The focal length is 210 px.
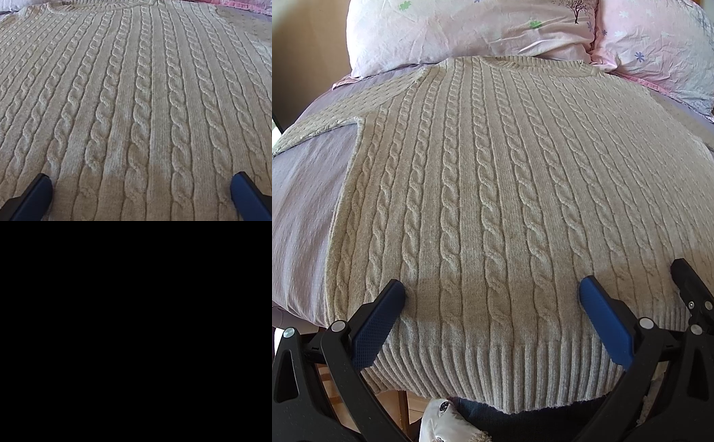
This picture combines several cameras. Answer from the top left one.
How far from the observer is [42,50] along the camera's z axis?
0.778ft

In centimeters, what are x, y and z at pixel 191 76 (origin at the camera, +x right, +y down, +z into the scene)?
(5.0, -3.1, 18.7)

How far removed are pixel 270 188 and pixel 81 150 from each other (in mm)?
121

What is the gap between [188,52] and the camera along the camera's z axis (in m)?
0.220

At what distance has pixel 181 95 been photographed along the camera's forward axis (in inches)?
6.65

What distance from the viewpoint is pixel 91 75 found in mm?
192

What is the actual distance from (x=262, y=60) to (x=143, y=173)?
0.188 metres

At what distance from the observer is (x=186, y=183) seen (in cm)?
11.3

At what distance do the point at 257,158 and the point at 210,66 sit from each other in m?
0.109

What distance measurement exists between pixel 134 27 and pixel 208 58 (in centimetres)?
11.4

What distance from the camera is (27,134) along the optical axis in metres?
0.140

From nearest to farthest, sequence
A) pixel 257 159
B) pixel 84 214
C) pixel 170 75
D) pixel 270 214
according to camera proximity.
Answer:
1. pixel 270 214
2. pixel 84 214
3. pixel 257 159
4. pixel 170 75

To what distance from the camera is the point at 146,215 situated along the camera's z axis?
0.101m

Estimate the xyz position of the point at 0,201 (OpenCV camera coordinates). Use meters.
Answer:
(-0.082, 0.053, 0.102)

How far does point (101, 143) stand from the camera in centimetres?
13.5

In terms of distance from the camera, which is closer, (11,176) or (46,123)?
(11,176)

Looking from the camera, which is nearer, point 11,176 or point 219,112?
point 11,176

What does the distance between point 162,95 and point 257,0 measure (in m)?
0.384

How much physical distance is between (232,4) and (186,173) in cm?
42.8

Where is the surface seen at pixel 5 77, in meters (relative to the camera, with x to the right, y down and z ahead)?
(-0.140, -0.036, 0.197)

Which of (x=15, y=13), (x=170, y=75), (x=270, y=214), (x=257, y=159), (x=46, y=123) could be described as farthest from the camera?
(x=15, y=13)

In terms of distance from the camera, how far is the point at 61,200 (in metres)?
0.106

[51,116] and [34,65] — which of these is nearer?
[51,116]
